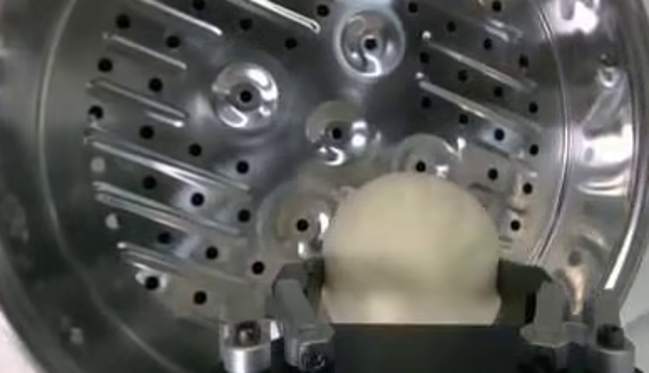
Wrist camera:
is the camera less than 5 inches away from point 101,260 no
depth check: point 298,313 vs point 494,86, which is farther point 494,86
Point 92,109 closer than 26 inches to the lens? yes
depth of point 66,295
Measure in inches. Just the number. 9.6
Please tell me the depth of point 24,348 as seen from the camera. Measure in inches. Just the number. 8.4
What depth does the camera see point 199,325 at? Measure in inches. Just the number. 11.1
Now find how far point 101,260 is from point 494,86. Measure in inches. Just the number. 8.9
